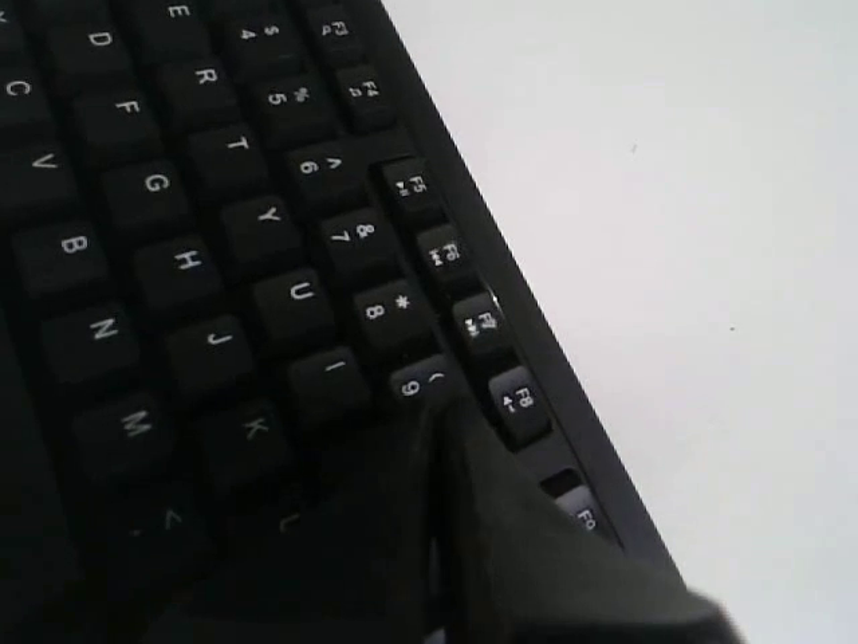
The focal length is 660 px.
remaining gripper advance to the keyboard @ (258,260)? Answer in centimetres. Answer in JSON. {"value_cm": 3.4}
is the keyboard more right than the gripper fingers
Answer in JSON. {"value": false}
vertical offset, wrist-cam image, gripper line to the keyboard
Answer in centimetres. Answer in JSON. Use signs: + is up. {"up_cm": 3.1}
